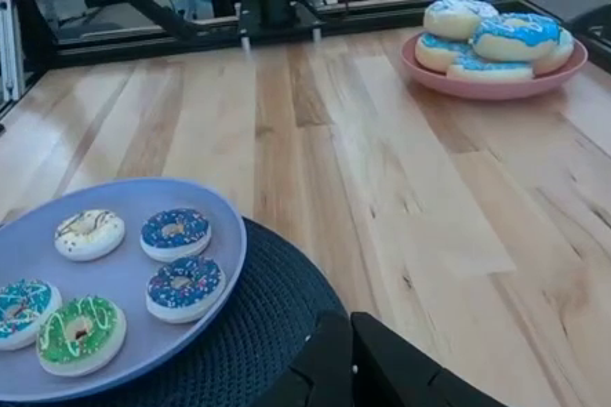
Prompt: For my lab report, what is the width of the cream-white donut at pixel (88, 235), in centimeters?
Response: 4.7

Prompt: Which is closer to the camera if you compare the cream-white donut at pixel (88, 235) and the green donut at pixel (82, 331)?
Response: green donut

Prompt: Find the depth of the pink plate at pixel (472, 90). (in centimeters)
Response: 45.3

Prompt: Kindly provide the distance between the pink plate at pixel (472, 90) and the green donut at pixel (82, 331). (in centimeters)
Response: 41.4

